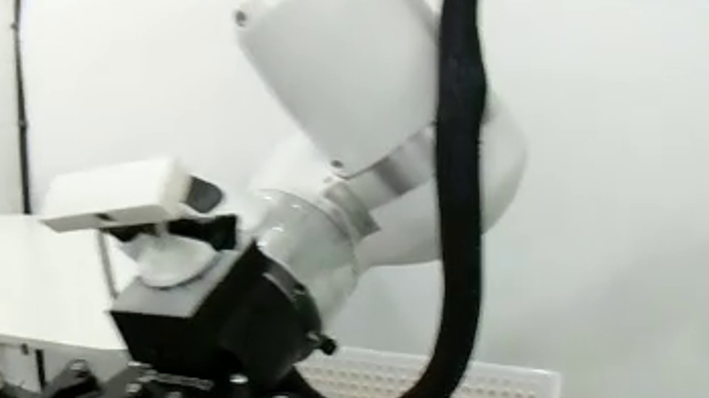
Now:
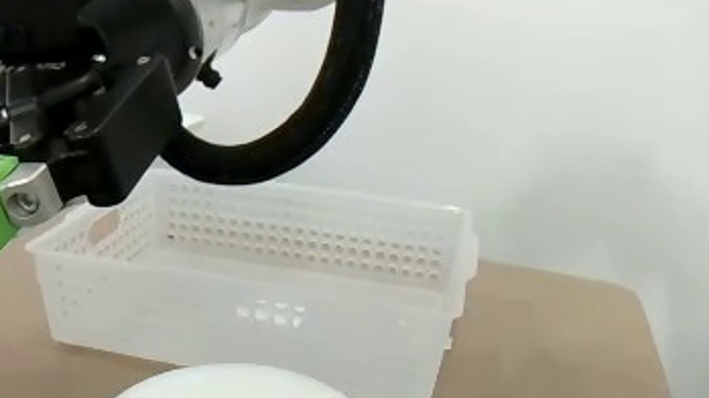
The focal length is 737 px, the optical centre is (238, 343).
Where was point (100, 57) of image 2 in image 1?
[240, 378]
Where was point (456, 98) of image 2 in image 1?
[541, 197]
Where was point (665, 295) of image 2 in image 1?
out of view
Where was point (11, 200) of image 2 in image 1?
out of view
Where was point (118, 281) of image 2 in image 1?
out of view
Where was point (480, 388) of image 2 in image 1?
out of view
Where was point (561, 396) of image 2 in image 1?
out of view
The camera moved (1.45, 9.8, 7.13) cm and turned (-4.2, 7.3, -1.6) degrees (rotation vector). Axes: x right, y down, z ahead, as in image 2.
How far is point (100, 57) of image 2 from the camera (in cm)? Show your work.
In image 1: (240, 378)
Lens distortion: too large to triangulate
Depth by eye ≈ 26.2 cm
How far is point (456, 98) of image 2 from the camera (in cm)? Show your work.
In image 1: (541, 197)
Lens distortion: too large to triangulate
Depth by eye ≈ 132.2 cm
